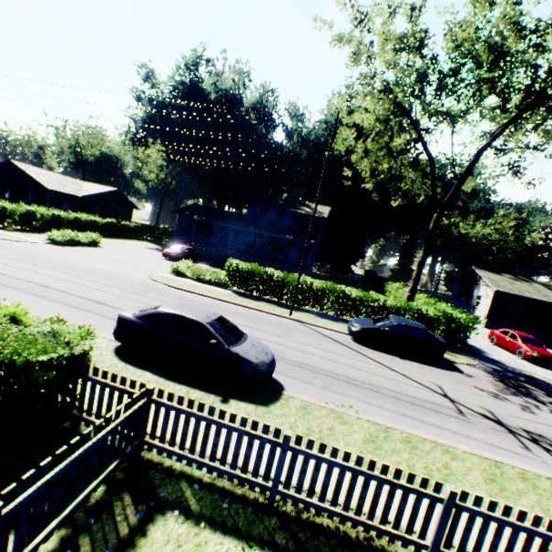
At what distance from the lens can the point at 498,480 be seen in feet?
21.9

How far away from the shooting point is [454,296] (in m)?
41.7

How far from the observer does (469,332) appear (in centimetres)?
1895

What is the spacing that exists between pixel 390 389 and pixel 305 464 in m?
6.93

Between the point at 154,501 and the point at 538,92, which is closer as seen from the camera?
the point at 154,501

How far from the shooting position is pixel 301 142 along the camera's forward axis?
60.5 meters

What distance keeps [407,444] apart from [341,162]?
2130 inches

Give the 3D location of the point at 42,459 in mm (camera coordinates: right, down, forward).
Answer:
(-3783, 2968, 4644)

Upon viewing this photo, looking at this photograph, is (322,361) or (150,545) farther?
(322,361)

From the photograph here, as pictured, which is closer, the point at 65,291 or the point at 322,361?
the point at 322,361

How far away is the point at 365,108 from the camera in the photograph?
2325cm

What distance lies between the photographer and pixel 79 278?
51.2 ft

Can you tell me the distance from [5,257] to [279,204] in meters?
29.9

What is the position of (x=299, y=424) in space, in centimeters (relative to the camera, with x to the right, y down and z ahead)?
(55, 357, 704)

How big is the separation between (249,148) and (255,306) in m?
35.4

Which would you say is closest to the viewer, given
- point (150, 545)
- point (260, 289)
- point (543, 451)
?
point (150, 545)

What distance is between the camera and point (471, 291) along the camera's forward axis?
37.3 metres

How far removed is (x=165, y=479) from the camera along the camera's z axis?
15.8 feet

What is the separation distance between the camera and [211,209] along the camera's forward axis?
45.4 metres

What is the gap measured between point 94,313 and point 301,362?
821 cm

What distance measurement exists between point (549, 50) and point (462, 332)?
15.4 meters

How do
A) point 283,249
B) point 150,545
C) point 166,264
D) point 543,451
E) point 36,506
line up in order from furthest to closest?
point 283,249, point 166,264, point 543,451, point 150,545, point 36,506

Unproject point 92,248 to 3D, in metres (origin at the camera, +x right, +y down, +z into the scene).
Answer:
(-16.90, -2.56, 26.53)
